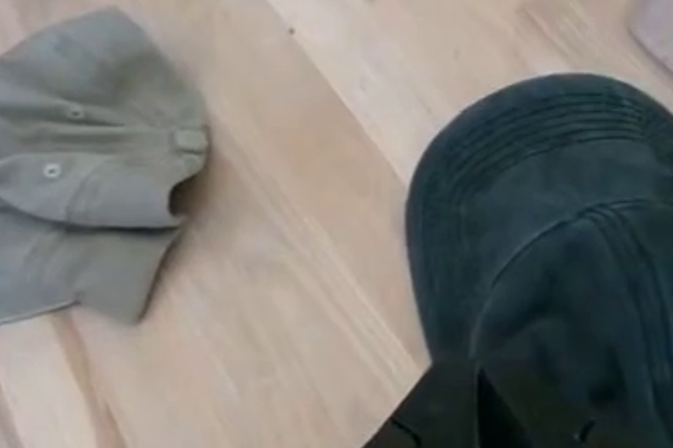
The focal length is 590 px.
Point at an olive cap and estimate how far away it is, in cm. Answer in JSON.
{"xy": [13, 175], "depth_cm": 30.2}
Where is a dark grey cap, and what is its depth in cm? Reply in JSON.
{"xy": [650, 283], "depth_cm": 22.5}
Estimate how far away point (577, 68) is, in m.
0.322
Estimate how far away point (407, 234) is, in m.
0.297
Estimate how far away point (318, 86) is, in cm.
34.1
